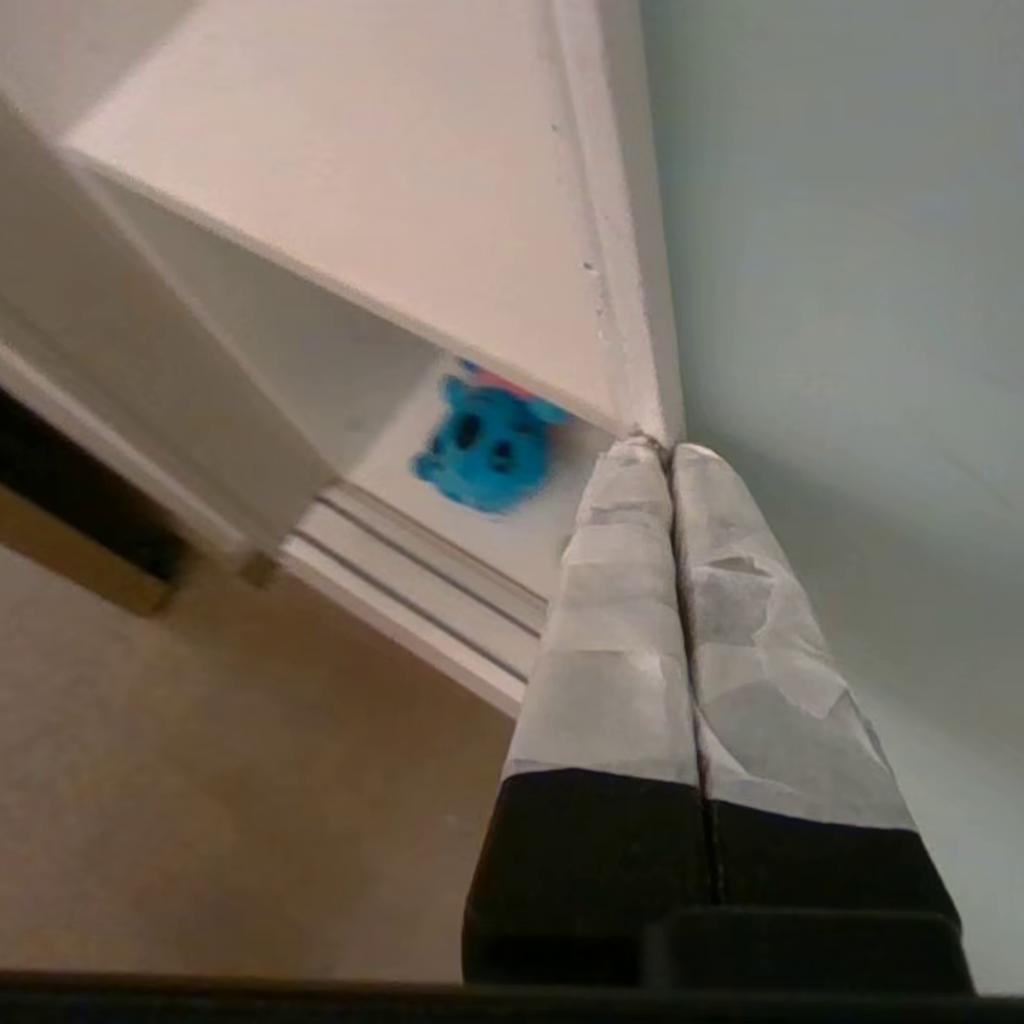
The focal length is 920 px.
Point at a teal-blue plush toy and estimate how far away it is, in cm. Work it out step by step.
Location: (487, 460)
Edge pixels: (439, 424), (549, 465)
Span in pixels = √((549 - 439)² + (465 - 424)²) = 117 px
Actual span ≈ 11.7 cm
Depth = focal length · actual span / span in pixels = 920 · 11.7 / 117 = 92.0 cm
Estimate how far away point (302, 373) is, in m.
0.851
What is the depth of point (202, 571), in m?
1.061
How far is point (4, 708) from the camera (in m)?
1.022
